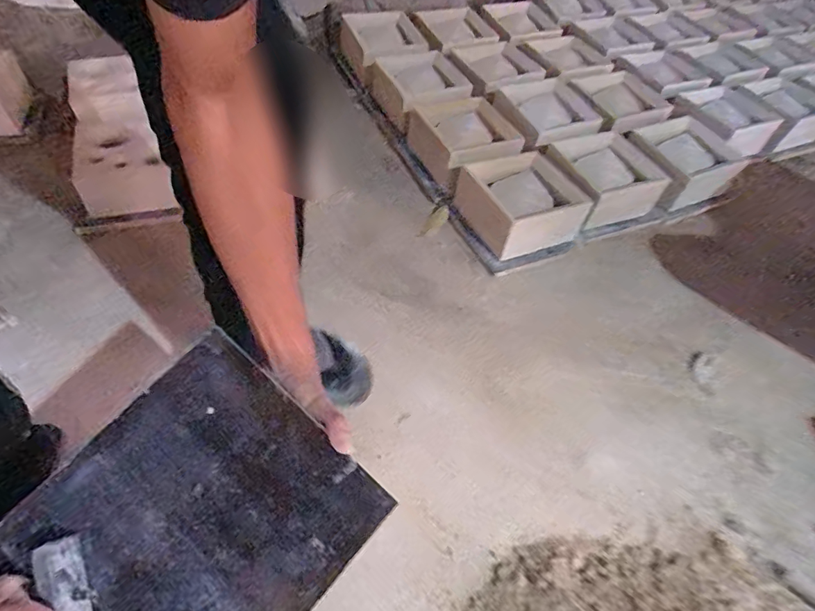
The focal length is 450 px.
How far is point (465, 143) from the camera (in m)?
1.045
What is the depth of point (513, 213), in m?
0.923
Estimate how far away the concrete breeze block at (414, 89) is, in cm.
120.8
